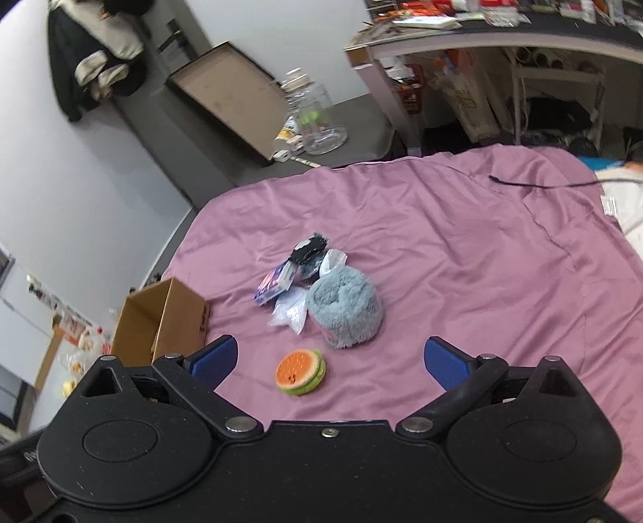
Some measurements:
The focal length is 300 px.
Q1. Could you tell me whether the fluffy light blue toy would fit into a gap 5 inches wide? True or false?
A1. true

Q2. Check which of the fluffy light blue toy and the cardboard box at (164, 318) is farther from the camera.
A2. the cardboard box

Q3. Could you estimate how far the pink bedsheet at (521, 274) is from the camera?
A3. approx. 12.2 inches

